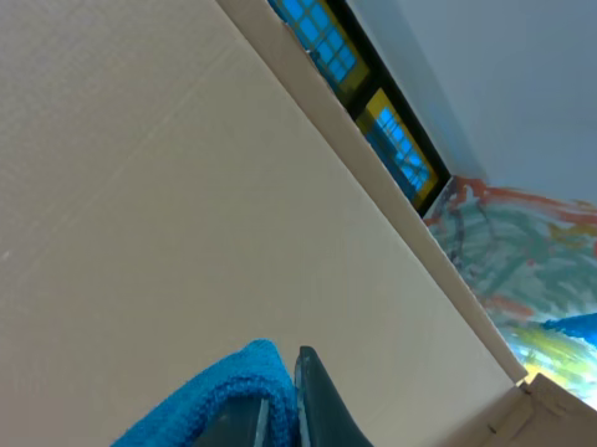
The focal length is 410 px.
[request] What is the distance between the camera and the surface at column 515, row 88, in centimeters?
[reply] About 200.3 cm from the camera.
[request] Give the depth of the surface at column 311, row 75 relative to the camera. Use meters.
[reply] Around 0.364 m.
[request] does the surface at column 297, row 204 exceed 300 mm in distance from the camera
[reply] yes
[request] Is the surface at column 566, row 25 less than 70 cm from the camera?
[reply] no
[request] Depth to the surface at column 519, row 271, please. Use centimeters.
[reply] I'd say 232.3 cm.
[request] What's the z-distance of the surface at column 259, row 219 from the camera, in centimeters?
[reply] About 38.9 cm from the camera.
